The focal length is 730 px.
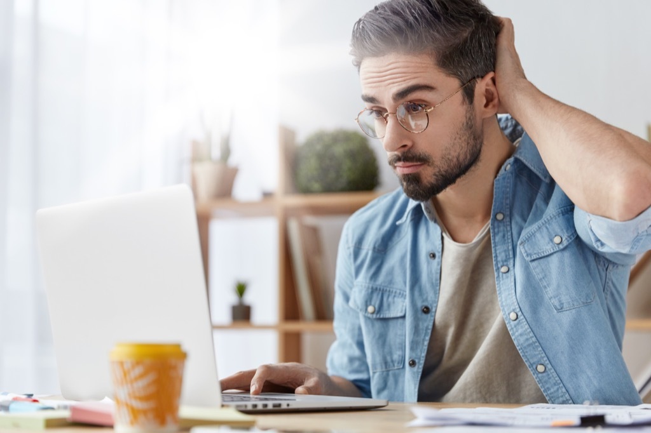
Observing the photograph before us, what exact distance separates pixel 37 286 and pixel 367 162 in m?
1.15

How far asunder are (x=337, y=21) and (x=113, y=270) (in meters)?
2.22

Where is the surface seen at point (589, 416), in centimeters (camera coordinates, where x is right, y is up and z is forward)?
(28, -21, 77)

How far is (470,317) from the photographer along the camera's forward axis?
1.55m

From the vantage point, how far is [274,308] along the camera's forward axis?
9.78ft

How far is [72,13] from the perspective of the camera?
2.36 meters

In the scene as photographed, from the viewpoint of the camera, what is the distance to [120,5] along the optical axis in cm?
262

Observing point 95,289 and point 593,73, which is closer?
point 95,289

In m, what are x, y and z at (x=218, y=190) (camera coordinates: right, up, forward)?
(-0.40, 0.10, 2.72)

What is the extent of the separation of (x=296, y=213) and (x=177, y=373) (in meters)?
1.98

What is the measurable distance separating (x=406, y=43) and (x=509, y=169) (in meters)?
0.35

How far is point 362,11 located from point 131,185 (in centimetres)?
113

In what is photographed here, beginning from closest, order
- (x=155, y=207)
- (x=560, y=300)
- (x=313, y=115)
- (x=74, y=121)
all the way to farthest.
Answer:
1. (x=155, y=207)
2. (x=560, y=300)
3. (x=74, y=121)
4. (x=313, y=115)

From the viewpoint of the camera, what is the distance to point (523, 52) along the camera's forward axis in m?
2.70

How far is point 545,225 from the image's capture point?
1480 millimetres

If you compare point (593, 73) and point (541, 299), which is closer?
point (541, 299)

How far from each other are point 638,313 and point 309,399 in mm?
1662

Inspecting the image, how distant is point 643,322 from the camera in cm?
223

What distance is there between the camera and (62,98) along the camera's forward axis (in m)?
2.30

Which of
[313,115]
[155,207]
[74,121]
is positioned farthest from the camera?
[313,115]

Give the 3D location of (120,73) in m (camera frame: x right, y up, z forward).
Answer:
(-0.73, 0.51, 2.61)

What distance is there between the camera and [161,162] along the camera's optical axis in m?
2.85

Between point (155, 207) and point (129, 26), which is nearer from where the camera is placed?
point (155, 207)
